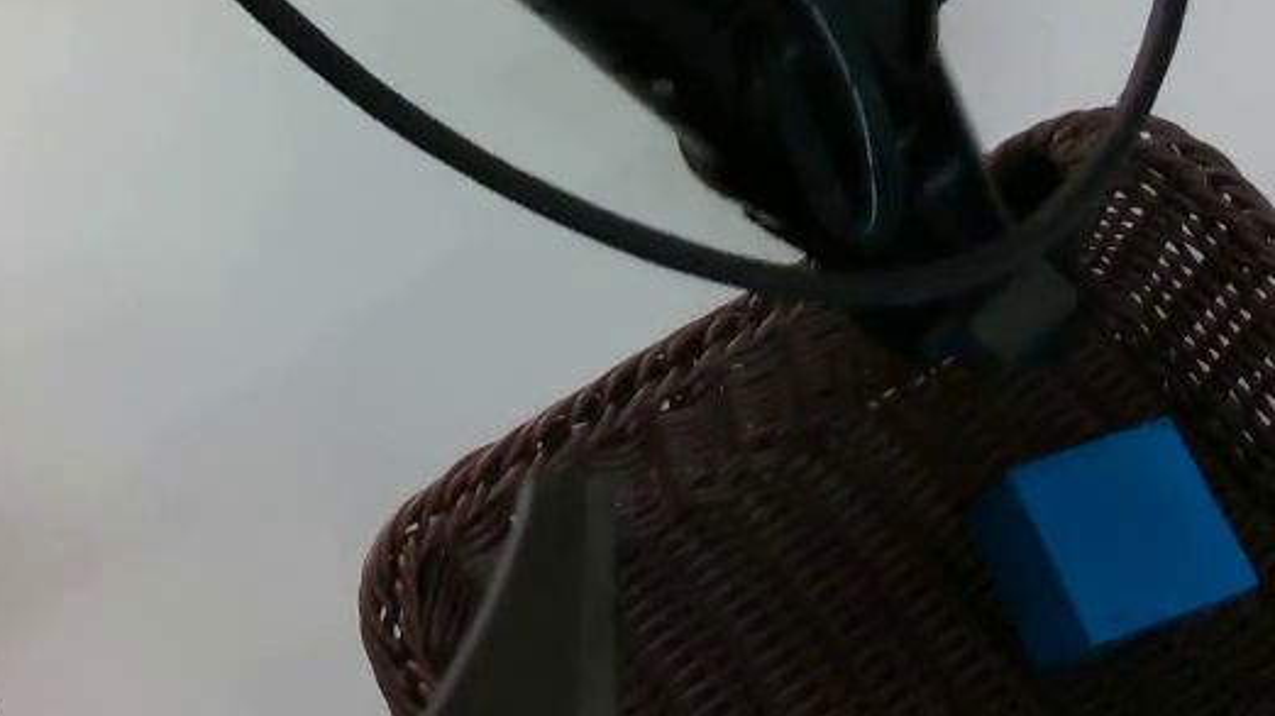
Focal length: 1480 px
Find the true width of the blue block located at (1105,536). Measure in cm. 6.6
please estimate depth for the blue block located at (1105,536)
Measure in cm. 40.9
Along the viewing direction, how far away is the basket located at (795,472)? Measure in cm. 47.8
